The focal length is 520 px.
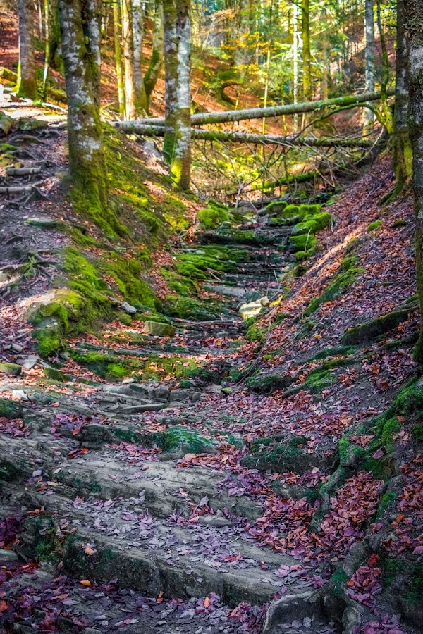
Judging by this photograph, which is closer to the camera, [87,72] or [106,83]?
[87,72]

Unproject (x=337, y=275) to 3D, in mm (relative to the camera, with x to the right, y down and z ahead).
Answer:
(2422, -807, 9953)

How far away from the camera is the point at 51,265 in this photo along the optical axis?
9.95 m

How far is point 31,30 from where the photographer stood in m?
17.8

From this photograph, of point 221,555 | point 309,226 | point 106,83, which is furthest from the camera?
point 106,83

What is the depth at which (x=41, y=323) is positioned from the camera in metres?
8.39

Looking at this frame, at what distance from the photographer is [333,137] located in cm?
1966

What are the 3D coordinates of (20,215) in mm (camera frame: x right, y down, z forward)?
(-4218, -2238, 11438)

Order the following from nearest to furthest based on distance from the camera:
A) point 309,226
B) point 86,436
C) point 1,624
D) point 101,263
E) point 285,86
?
point 1,624 → point 86,436 → point 101,263 → point 309,226 → point 285,86

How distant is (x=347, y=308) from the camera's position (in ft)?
26.4

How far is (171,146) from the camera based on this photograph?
17.8m

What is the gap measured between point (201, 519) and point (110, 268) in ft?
24.5

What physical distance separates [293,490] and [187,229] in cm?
1232

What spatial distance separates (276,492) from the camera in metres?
4.85

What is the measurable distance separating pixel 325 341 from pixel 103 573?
4.67 m

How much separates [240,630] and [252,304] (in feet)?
29.1

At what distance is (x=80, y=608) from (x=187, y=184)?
1614 centimetres

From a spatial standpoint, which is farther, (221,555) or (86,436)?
(86,436)

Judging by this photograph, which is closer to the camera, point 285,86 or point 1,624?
point 1,624

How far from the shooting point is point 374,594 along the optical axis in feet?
11.1

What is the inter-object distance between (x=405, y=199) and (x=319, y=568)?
29.7ft

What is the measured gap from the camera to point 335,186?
64.8 ft

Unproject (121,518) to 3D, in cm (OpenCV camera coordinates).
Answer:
(-81, 182, 468)
